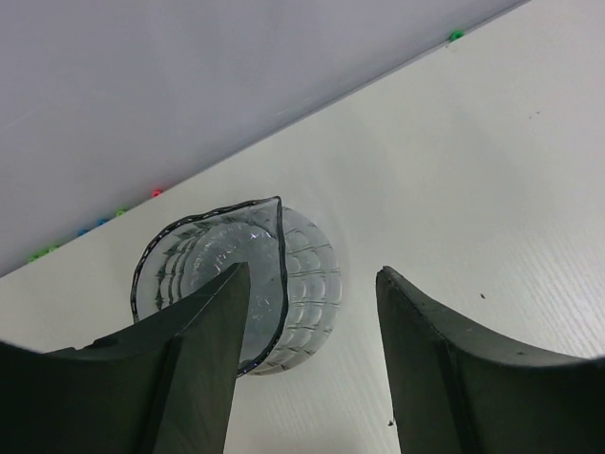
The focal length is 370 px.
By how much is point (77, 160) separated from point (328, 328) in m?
0.186

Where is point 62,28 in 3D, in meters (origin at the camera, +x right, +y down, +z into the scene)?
(-0.091, -0.075, 0.141)

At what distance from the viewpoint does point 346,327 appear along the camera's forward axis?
244 mm

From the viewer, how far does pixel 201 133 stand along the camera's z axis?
0.831 ft

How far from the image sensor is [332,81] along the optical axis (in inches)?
10.26

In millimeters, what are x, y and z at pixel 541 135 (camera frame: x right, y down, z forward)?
(152, -58, 233)

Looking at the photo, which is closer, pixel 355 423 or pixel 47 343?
pixel 355 423

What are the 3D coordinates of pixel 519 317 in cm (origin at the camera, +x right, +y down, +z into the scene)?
(13.4, 5.6, 22.5)

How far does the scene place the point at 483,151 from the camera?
0.238 metres

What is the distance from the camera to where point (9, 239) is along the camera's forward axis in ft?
0.891

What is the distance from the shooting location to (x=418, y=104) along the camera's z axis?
24.9 cm

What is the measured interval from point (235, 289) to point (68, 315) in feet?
0.741

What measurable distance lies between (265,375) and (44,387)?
22.3cm

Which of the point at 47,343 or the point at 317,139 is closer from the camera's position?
the point at 317,139

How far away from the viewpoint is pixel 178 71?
18.9 centimetres

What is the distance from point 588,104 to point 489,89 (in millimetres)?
60

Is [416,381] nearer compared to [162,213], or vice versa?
[416,381]

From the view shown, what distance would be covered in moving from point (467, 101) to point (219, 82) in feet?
0.522

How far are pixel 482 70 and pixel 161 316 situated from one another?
0.249 meters

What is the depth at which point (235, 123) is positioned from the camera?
26.0 cm

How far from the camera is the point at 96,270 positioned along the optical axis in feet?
0.925

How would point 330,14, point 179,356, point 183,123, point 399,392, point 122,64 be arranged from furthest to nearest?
point 183,123
point 330,14
point 122,64
point 399,392
point 179,356

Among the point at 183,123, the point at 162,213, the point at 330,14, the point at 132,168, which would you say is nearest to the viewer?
the point at 330,14
